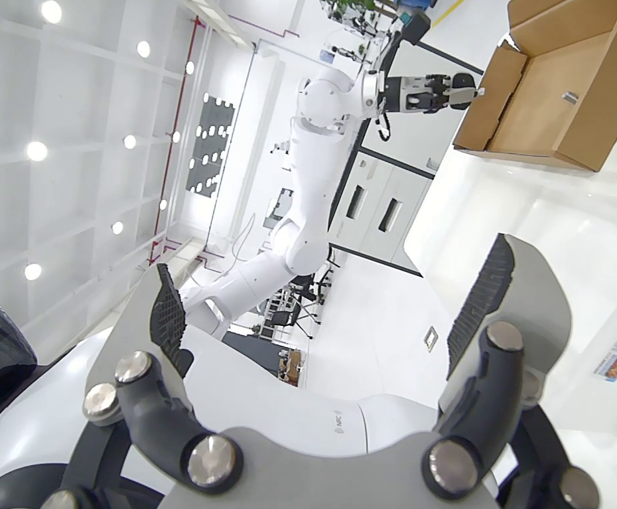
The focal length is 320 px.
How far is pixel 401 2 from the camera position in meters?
3.99

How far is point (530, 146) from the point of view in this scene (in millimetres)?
486

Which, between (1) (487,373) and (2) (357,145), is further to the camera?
(2) (357,145)

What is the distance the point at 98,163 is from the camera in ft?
14.36

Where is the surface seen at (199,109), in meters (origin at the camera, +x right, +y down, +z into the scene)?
(-1.935, -2.514, 5.619)

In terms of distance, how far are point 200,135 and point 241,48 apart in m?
1.65

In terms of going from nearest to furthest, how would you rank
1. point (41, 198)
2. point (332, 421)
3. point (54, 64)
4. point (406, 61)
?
1. point (332, 421)
2. point (406, 61)
3. point (54, 64)
4. point (41, 198)

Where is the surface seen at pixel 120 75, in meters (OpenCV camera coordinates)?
(-2.436, -2.286, 4.148)

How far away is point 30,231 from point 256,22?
4.44 metres

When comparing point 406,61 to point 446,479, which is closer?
point 446,479

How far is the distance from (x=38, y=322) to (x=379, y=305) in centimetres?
439.9

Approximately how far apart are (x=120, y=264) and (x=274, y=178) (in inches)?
115.73

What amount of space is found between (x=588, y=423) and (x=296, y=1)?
6321 mm

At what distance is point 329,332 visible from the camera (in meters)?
4.14

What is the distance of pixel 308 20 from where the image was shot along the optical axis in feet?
16.40

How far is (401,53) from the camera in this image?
0.96 metres

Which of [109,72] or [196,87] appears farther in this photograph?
[196,87]

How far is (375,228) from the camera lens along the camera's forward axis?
3.663 feet

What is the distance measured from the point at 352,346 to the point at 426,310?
4.361ft

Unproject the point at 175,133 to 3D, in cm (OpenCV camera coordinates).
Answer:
(-235.4, -210.5, 568.4)

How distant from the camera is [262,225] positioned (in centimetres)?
616.4

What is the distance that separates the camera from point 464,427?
6.0 centimetres

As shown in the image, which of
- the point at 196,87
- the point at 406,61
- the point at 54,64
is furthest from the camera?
the point at 196,87
